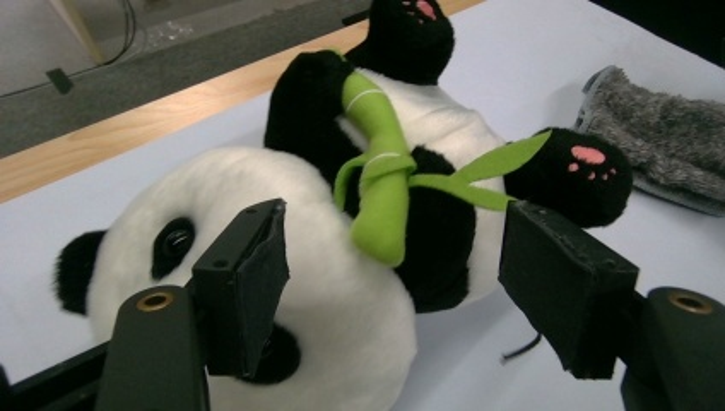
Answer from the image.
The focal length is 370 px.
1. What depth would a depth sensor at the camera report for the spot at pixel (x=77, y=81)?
126.0 centimeters
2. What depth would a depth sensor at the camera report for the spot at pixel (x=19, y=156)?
28.8 centimeters
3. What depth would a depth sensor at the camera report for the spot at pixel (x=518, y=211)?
9.0 centimeters
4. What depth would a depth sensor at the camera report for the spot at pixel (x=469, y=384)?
20.9 centimeters
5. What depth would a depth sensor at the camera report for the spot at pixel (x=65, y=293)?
15.3 centimeters
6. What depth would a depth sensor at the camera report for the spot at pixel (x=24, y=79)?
125.0 centimeters
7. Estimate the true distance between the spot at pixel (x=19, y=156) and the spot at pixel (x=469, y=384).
36.5 centimeters
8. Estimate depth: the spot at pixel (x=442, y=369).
21.2 centimeters
